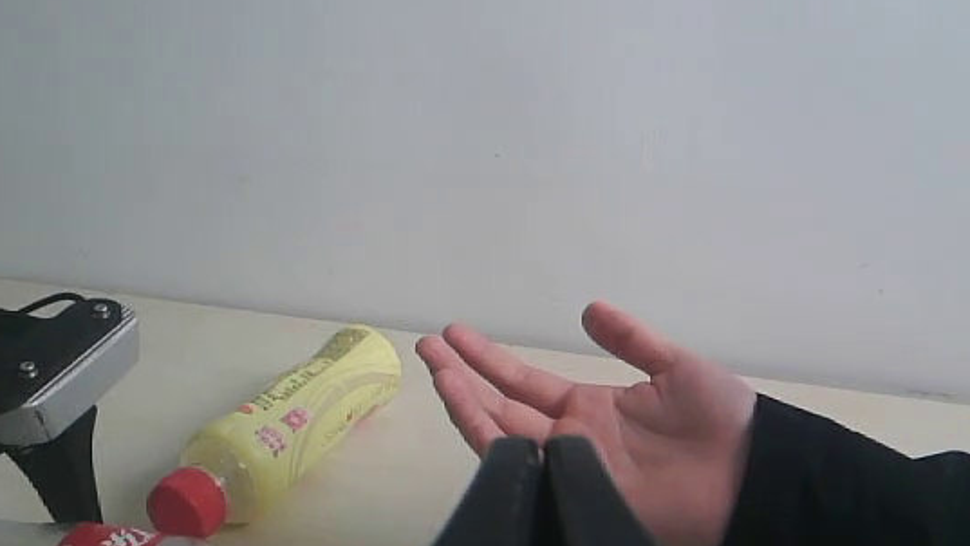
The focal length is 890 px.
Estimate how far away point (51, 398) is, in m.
0.35
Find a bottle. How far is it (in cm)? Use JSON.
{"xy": [246, 456], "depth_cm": 51.6}
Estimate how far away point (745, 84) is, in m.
0.65
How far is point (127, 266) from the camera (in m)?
0.83
